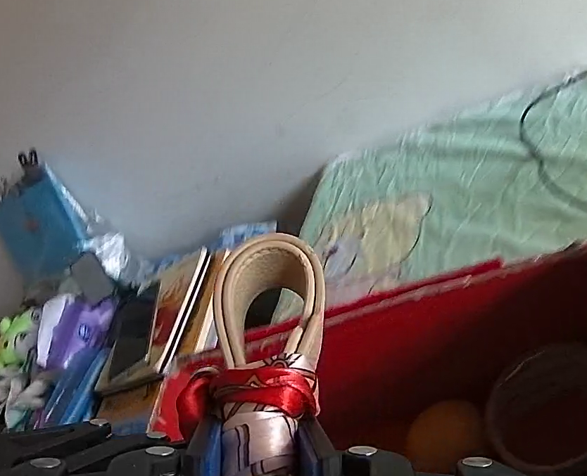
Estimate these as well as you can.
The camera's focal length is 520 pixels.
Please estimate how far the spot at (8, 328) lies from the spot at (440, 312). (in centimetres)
Close to 97.2 cm.
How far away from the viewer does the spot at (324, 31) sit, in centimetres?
61.1 cm or so.
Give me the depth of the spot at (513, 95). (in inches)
Close to 23.4 in.
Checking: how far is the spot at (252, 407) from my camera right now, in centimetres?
Somewhere near 12.7 cm.
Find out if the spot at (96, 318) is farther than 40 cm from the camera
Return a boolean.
true
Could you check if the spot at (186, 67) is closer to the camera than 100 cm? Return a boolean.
true
